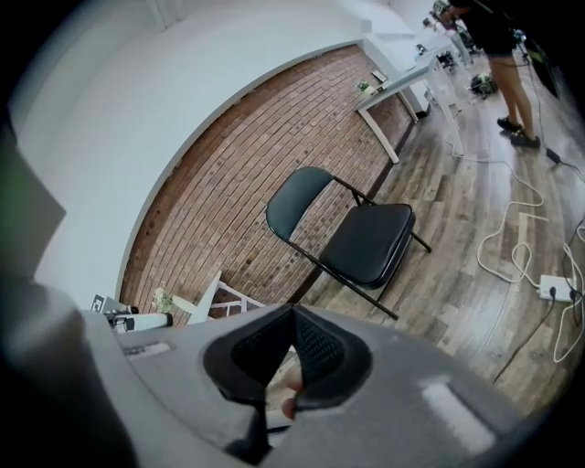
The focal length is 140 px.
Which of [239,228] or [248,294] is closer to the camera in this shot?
[239,228]

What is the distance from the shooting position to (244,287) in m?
1.058

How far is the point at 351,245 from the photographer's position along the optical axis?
61.0cm

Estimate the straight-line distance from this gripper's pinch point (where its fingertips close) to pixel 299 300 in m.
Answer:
1.246

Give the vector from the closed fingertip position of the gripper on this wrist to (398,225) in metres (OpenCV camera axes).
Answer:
(0.400, -0.100, 0.351)

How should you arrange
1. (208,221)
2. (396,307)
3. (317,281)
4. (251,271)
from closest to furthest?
(396,307), (208,221), (251,271), (317,281)

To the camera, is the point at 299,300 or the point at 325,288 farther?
the point at 299,300

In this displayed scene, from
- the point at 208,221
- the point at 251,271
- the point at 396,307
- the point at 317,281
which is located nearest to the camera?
the point at 396,307

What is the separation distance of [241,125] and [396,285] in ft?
4.744

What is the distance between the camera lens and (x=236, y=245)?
96.9cm

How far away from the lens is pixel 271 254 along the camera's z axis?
1070 millimetres

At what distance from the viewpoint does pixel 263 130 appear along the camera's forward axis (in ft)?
2.774

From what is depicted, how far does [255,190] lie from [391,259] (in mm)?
896

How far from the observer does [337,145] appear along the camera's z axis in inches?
41.03

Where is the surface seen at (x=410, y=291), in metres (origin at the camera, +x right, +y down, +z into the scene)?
(0.619, 0.288, 0.594)

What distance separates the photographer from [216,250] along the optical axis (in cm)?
92.9

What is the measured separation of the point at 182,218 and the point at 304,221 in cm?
91.0

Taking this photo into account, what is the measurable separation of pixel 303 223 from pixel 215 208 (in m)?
0.659

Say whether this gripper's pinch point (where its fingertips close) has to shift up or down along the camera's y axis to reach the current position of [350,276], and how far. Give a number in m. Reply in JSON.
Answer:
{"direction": "down", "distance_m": 0.100}

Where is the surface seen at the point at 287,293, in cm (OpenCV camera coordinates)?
(-7.5, 50.8, 120.2)

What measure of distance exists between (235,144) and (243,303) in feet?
3.600

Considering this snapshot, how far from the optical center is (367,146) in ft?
3.729

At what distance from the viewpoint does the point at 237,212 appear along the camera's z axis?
92.3 centimetres

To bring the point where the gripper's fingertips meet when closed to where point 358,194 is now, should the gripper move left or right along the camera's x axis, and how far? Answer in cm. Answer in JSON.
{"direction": "right", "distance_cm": 34.4}

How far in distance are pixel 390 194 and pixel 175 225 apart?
1772mm

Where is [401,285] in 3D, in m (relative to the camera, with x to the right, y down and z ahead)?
(0.600, 0.272, 0.652)

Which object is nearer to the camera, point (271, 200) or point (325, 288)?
point (271, 200)
